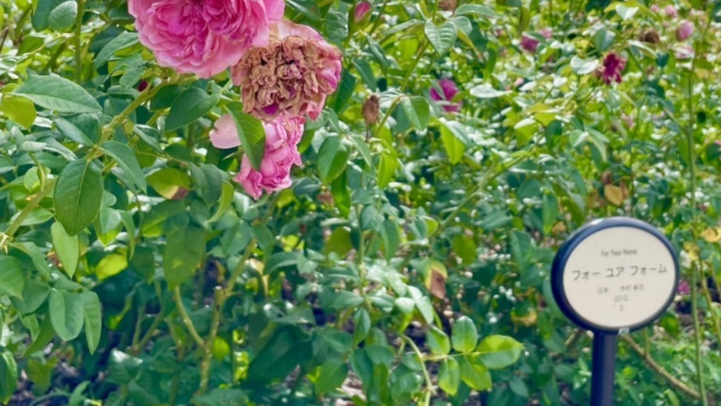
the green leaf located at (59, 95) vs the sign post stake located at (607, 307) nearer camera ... The green leaf.
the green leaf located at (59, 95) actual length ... 54 millimetres.
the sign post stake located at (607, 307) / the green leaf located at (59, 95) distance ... 616 millimetres.
